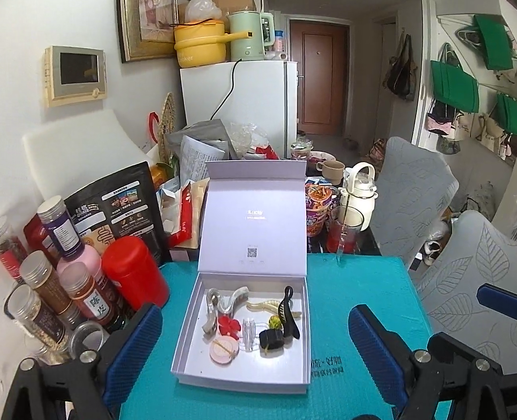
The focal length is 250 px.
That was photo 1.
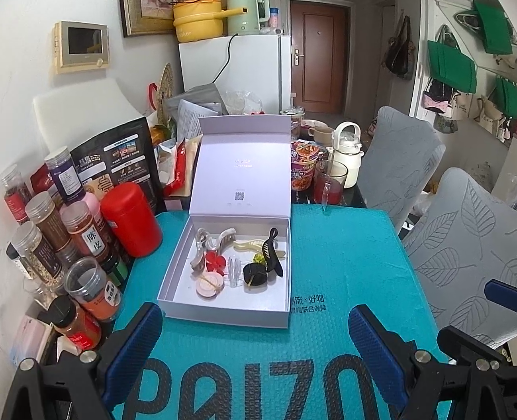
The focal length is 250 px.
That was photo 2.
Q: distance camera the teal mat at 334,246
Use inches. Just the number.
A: 21
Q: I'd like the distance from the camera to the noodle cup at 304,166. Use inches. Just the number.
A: 25
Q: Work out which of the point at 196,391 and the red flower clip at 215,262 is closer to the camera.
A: point at 196,391
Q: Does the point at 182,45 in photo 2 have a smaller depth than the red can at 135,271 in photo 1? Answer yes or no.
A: No
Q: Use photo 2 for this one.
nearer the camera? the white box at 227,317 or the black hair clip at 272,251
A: white box
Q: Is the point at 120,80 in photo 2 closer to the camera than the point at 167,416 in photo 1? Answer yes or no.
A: No
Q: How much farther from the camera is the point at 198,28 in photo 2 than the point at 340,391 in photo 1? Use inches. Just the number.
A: 21
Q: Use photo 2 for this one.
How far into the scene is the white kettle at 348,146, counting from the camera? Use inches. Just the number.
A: 25
